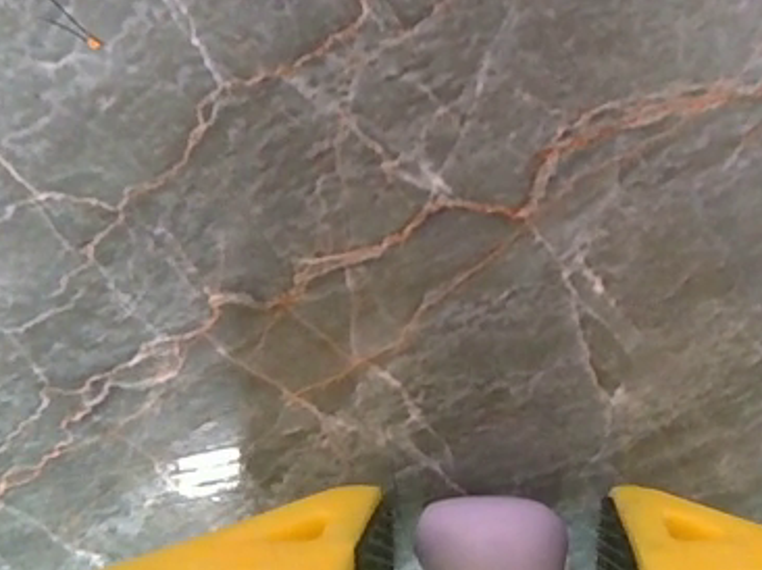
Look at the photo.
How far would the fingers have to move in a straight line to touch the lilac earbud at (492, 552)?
1.0 centimetres
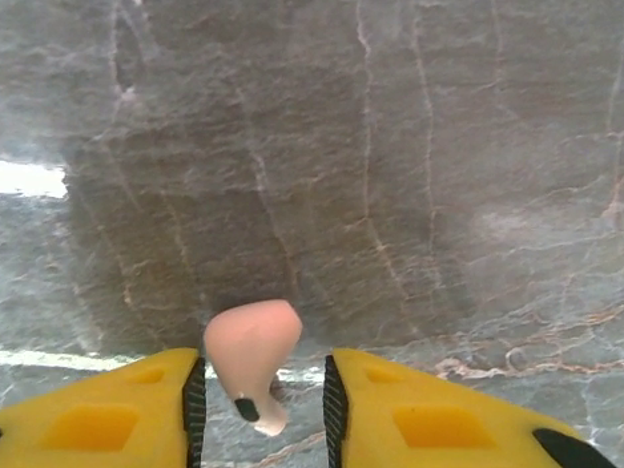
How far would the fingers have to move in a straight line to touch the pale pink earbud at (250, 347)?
0.8 centimetres
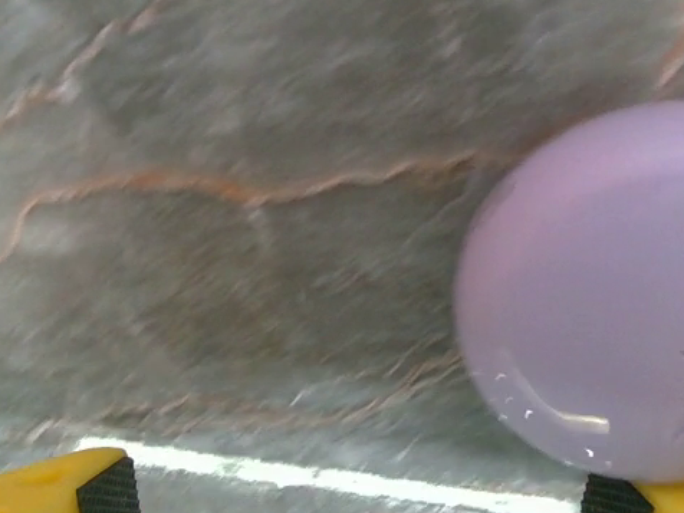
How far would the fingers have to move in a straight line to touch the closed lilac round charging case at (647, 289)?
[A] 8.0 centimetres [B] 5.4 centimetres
B
